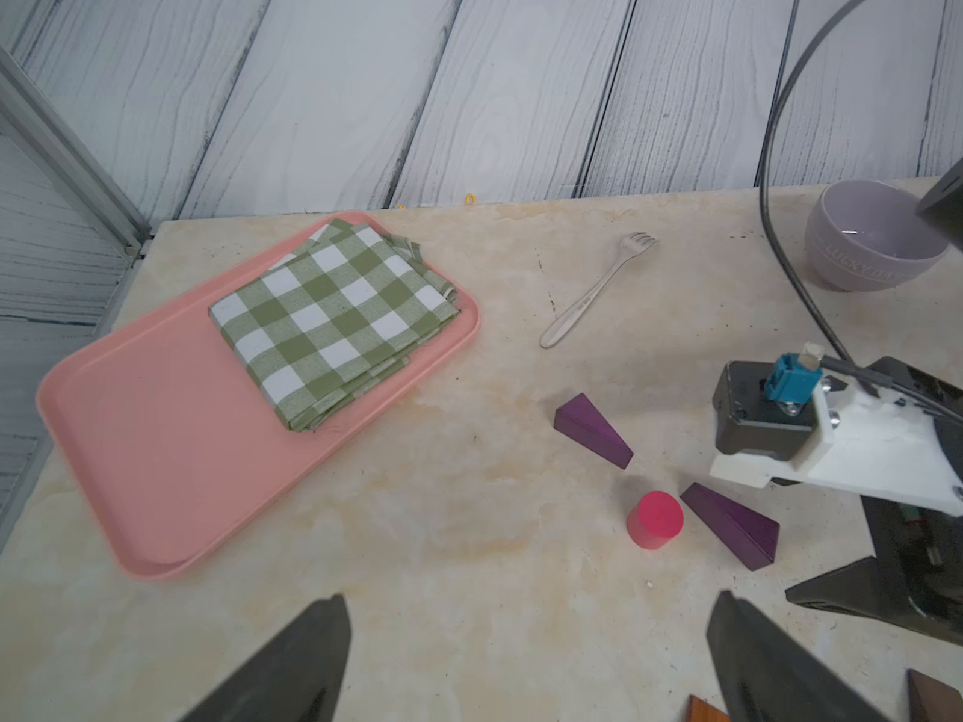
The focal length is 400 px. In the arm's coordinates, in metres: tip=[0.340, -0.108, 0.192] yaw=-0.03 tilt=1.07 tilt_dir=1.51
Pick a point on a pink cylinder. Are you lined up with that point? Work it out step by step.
Pink cylinder: at (658, 515)
Where the gripper would land, going straight down: (502, 651)
Gap right in the picture ≈ 0.098 m
Gap up in the picture ≈ 0.068 m
Picture right, in the arm's axes = (cos(yaw), sin(yaw)) = (cos(-0.03), sin(-0.03)) = (1.000, -0.030)
Picture up, in the arm's axes = (-sin(yaw), cos(yaw)) = (0.030, 1.000)
Move = gap right × picture right + gap up × picture up = 0.098 × (1.000, -0.030) + 0.068 × (0.030, 1.000) = (0.100, 0.065) m
New position = tip + move = (0.340, -0.108) + (0.100, 0.065) = (0.440, -0.043) m
Length of the move = √(0.100² + 0.065²) = 0.119 m
Lined up (within 0.02 m)? 0.119 ≥ 0.02, so no
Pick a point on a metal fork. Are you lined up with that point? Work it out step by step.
Metal fork: at (638, 242)
Where the gripper would land, going straight down: (502, 651)
Gap right in the picture ≈ 0.136 m
Gap up in the picture ≈ 0.339 m
Picture right, in the arm's axes = (cos(yaw), sin(yaw)) = (cos(-0.03), sin(-0.03)) = (1.000, -0.030)
Picture up, in the arm's axes = (-sin(yaw), cos(yaw)) = (0.030, 1.000)
Move = gap right × picture right + gap up × picture up = 0.136 × (1.000, -0.030) + 0.339 × (0.030, 1.000) = (0.146, 0.335) m
New position = tip + move = (0.340, -0.108) + (0.146, 0.335) = (0.486, 0.227) m
Length of the move = √(0.146² + 0.335²) = 0.365 m
Lined up (within 0.02 m)? 0.365 ≥ 0.02, so no
